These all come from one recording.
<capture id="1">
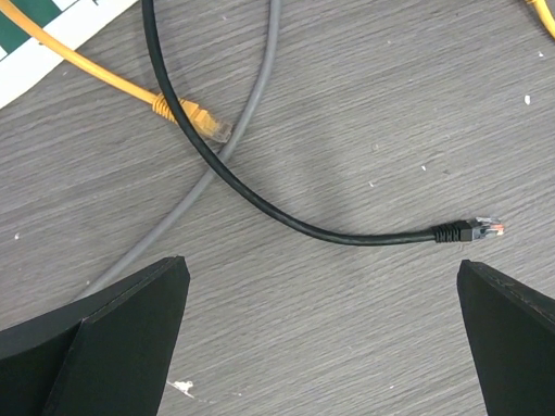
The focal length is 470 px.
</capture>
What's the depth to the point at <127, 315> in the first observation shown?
approx. 111 millimeters
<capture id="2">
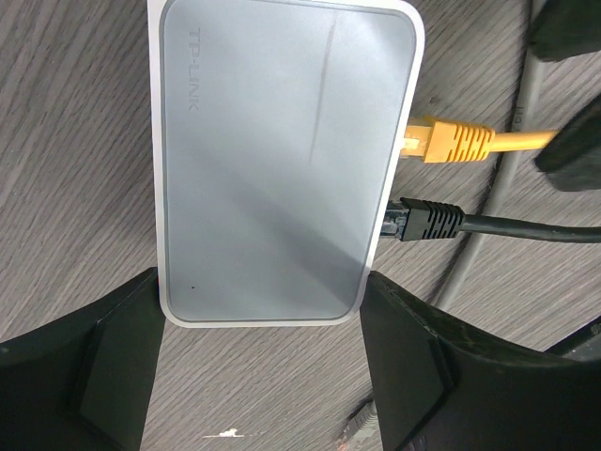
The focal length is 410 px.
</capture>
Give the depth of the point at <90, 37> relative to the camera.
approx. 117 millimeters
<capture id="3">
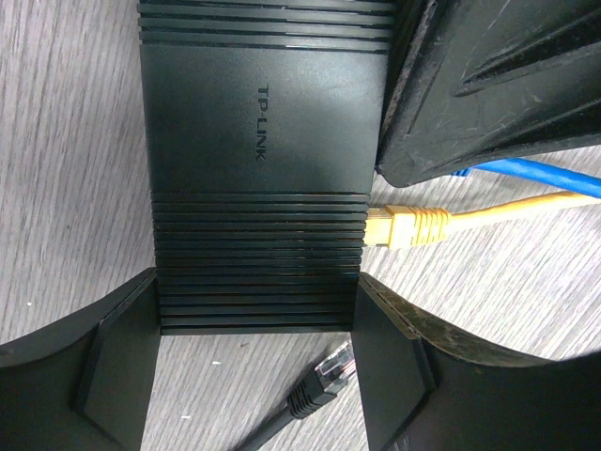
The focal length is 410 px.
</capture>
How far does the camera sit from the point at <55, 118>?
approx. 123 millimeters
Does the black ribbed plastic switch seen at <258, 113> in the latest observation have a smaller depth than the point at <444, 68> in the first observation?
yes
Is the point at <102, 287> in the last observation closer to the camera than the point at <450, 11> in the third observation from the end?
yes
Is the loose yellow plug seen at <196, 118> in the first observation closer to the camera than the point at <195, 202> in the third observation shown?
no
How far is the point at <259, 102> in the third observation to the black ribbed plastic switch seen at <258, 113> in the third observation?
approx. 3 millimeters
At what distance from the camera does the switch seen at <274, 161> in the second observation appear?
approx. 112 millimeters
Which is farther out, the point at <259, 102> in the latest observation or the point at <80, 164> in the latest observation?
the point at <80, 164> in the latest observation
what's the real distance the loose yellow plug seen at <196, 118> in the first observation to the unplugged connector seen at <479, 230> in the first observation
approx. 179 millimeters
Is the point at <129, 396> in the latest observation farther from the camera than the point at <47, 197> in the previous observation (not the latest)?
no
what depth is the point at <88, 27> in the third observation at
approx. 115 millimeters
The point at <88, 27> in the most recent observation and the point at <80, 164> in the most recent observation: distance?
approx. 43 millimeters
